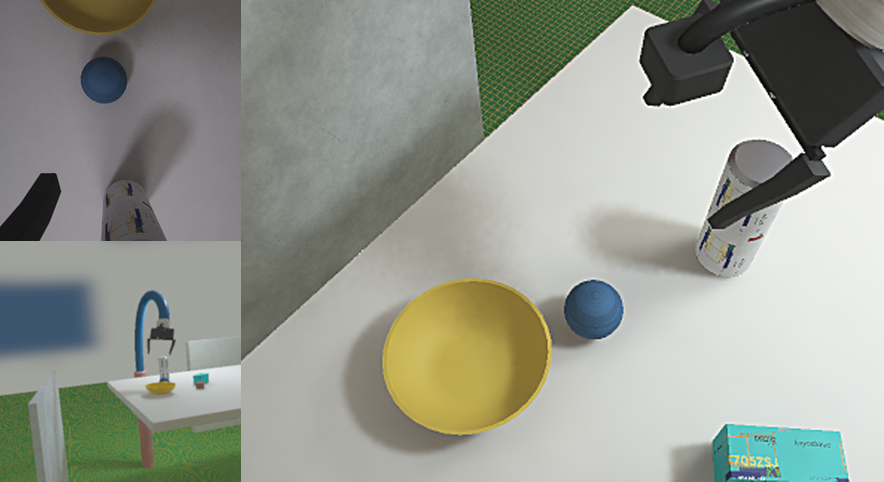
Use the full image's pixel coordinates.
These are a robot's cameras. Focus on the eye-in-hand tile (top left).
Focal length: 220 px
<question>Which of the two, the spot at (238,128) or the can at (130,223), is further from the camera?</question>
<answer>The spot at (238,128) is the more distant one.</answer>
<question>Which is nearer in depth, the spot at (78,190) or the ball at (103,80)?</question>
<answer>The ball at (103,80) is the nearer one.</answer>
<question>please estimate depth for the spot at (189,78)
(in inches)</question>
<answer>Close to 10.6 in.</answer>
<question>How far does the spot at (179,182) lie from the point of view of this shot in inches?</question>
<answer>Its depth is about 10.8 in.</answer>
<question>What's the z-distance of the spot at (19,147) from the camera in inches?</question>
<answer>I'd say 10.2 in.</answer>
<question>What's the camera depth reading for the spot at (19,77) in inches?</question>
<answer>10.1 in from the camera.</answer>
